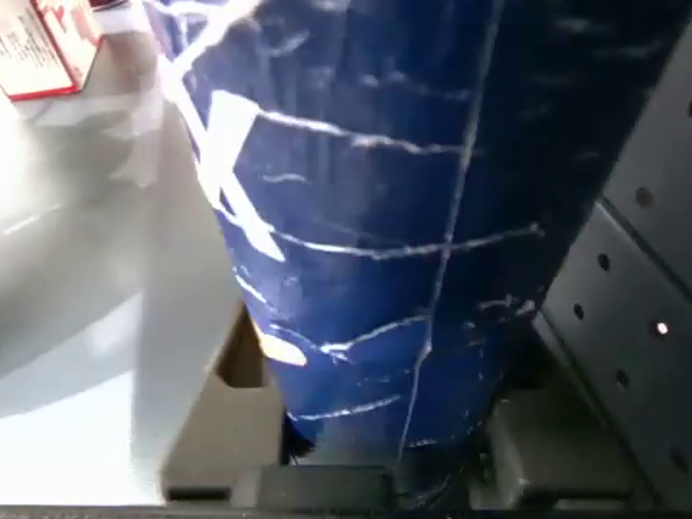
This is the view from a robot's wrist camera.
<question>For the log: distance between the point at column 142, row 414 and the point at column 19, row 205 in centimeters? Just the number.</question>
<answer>14.2</answer>
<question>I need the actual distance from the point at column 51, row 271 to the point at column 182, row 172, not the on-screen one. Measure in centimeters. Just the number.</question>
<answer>7.6</answer>
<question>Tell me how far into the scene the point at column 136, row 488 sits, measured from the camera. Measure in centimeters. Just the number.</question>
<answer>13.3</answer>
